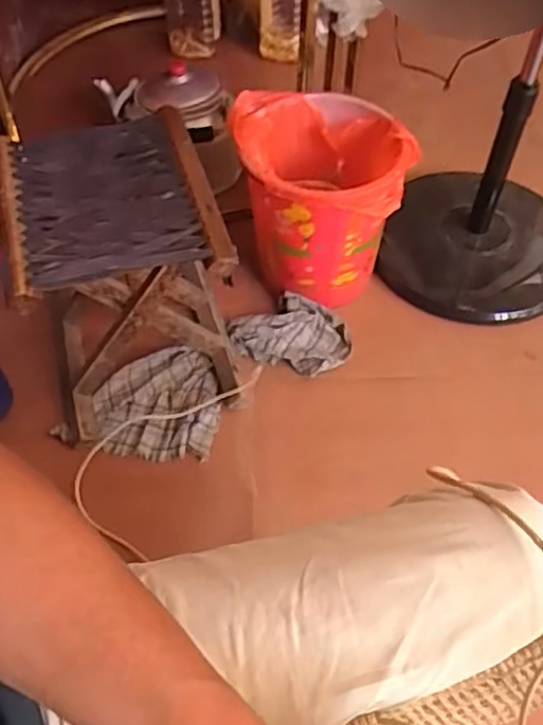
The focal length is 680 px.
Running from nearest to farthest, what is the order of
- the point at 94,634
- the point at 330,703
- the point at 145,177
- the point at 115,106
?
the point at 94,634 < the point at 330,703 < the point at 145,177 < the point at 115,106

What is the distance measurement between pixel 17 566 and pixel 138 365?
747mm

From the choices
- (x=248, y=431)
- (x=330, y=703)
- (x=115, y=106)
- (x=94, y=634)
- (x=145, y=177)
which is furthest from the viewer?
(x=115, y=106)

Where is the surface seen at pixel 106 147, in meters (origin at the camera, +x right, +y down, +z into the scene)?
(-0.212, -0.276, 0.884)

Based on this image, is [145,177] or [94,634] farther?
[145,177]

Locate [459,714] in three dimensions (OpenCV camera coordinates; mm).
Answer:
(115, 215, 414)

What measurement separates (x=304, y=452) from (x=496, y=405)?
0.962 ft

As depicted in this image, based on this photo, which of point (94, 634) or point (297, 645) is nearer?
point (94, 634)

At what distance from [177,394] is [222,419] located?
0.084 metres

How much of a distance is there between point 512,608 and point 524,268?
41.14 inches

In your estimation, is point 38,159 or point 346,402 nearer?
point 38,159

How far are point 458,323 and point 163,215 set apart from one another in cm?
52.7

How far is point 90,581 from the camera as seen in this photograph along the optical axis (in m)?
0.311

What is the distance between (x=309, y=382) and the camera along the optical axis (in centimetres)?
103.8

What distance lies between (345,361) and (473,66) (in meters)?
0.725

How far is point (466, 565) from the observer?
378 mm

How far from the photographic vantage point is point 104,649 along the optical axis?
0.297 m

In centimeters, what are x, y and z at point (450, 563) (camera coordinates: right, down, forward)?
(10.0, 11.2, 37.9)

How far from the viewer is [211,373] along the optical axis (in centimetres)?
104.4

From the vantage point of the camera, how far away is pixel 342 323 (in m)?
1.099

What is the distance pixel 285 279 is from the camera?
108.5cm

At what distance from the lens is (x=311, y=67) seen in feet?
4.045

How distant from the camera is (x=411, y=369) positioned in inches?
41.55
